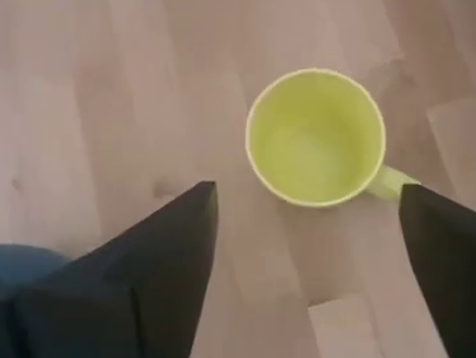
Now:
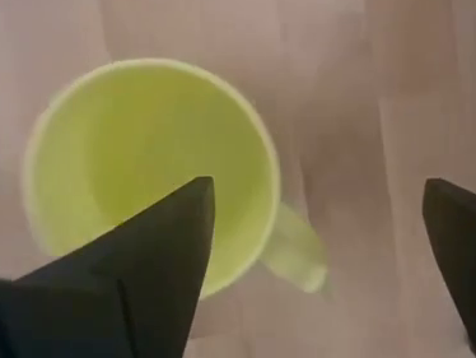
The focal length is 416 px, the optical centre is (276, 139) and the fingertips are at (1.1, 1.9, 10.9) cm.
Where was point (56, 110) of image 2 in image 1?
[252, 117]
